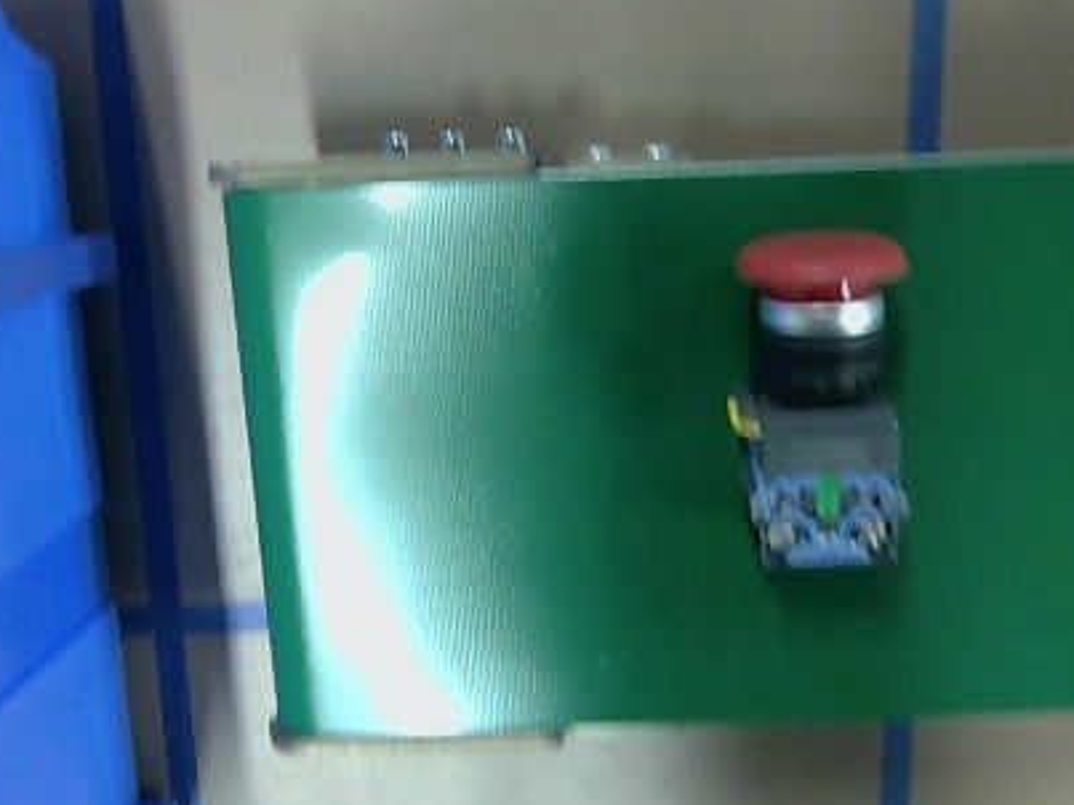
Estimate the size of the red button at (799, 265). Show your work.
Actual span ≈ 4.3 cm
Edges: (736, 265), (907, 265)
Span in the image = 907 - 736 = 171 px
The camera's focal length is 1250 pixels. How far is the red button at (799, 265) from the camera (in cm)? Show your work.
Distance from the camera = focal length × actual span / span in the image = 1250 × 4.3 / 171 = 31.4 cm
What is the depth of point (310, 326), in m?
0.327
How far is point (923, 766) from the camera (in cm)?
42.4
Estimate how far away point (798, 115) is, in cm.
37.4
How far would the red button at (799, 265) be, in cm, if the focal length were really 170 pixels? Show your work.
Distance from the camera = focal length × actual span / span in the image = 170 × 4.3 / 171 = 4.3 cm
